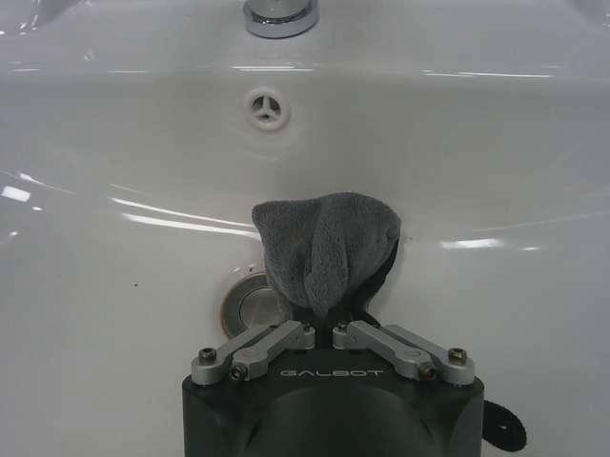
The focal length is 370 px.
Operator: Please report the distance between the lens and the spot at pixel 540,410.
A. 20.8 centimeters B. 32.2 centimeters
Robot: A. 20.8 centimeters
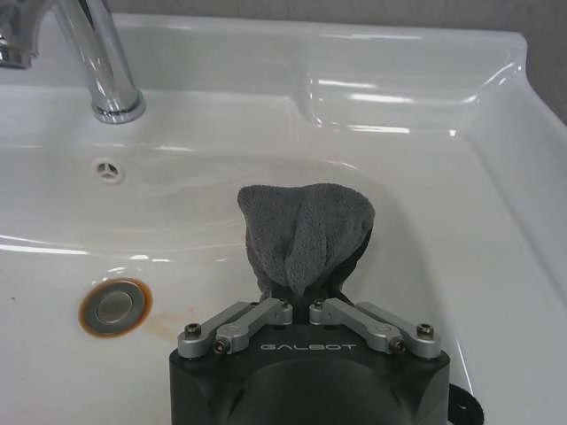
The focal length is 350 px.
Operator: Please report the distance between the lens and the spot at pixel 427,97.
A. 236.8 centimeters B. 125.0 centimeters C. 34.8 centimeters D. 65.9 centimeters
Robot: C. 34.8 centimeters
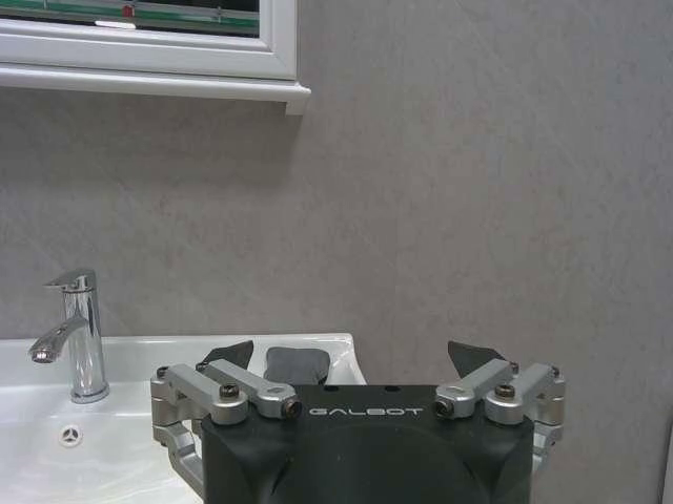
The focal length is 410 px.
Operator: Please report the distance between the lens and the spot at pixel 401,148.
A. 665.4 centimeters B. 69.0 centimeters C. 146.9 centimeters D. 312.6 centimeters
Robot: B. 69.0 centimeters
